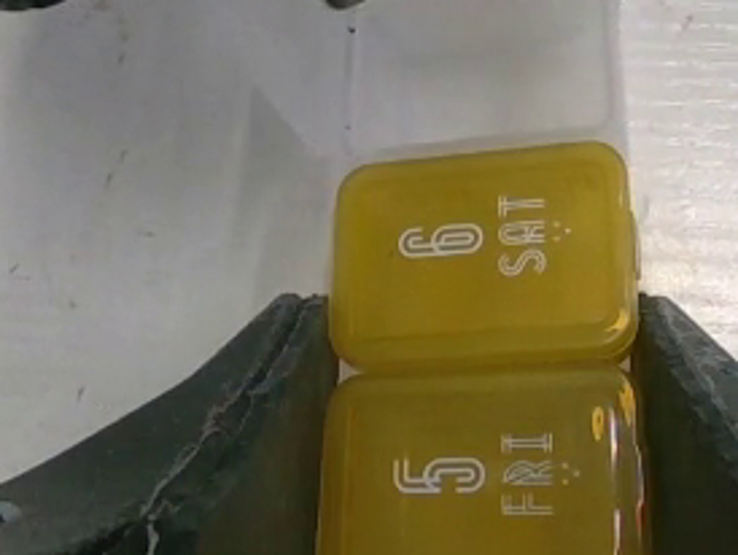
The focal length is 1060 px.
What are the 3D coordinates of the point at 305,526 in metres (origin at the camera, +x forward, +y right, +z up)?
(0.128, -0.007, -0.029)

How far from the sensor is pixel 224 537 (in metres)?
0.091

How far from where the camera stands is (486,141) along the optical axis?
150 mm

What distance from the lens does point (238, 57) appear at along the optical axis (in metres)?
0.189

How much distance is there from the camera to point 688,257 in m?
0.156

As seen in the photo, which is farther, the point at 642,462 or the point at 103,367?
the point at 103,367

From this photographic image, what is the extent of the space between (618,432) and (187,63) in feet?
0.350

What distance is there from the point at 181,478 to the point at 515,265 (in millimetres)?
61

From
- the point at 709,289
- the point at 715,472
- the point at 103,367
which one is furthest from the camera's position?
the point at 103,367

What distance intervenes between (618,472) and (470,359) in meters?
0.023

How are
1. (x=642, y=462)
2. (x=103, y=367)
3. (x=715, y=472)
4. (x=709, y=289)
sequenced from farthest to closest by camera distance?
(x=103, y=367) → (x=709, y=289) → (x=642, y=462) → (x=715, y=472)

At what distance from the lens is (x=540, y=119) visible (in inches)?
5.99

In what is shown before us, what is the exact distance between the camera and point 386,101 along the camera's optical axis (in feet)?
0.525

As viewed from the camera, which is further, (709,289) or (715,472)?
(709,289)

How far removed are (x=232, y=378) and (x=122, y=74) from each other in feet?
0.327

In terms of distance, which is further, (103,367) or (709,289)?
(103,367)

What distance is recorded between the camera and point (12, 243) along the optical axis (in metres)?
0.193

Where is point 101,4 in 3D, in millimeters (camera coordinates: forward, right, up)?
(201, -50, 51)

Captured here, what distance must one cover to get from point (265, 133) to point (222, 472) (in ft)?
0.330

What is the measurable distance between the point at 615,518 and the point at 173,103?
109 millimetres

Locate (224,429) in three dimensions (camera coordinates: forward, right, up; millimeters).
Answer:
(99, -13, -14)

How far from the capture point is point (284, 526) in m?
0.115

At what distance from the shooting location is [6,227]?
0.194 metres
